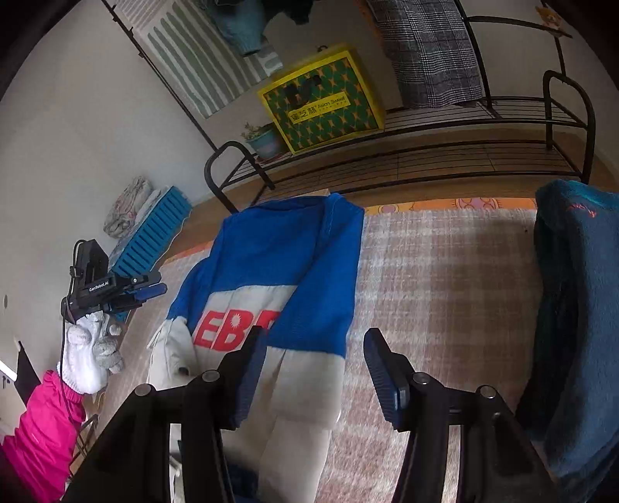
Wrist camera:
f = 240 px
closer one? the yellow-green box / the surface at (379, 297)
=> The surface at (379, 297)
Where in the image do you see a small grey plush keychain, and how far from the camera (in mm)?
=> Not in this picture
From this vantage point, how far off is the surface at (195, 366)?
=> 240 mm
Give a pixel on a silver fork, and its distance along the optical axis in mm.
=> Not in view
